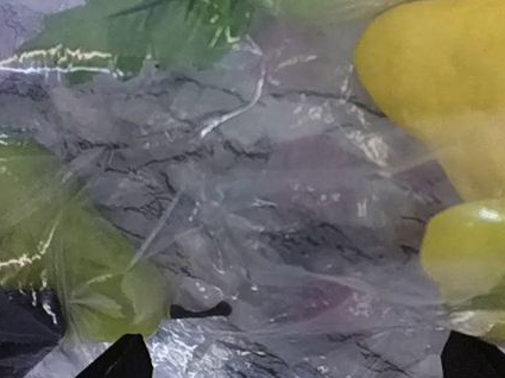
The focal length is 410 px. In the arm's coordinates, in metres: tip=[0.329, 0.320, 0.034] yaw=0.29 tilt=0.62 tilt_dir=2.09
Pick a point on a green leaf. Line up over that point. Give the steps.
Green leaf: pixel (183, 10)
Spot straight below the gripper: (309, 328)
Error right in the picture ≈ -0.043 m
Error up in the picture ≈ 0.105 m
Picture right, in the arm's axes = (cos(yaw), sin(yaw)) = (cos(0.29), sin(0.29)) = (0.958, 0.286)
Picture up, in the arm's axes = (-sin(yaw), cos(yaw)) = (-0.286, 0.958)
Move = error right * picture right + error up * picture up = -0.043 * (0.958, 0.286) + 0.105 * (-0.286, 0.958) = (-0.071, 0.088) m
Goal = tip + move = (0.329, 0.320) + (-0.071, 0.088) = (0.258, 0.408) m
Length of the move = sqrt((-0.071)^2 + 0.088^2) = 0.113 m
Lined up already (within 0.02 m)? 0.113 >= 0.02, so no
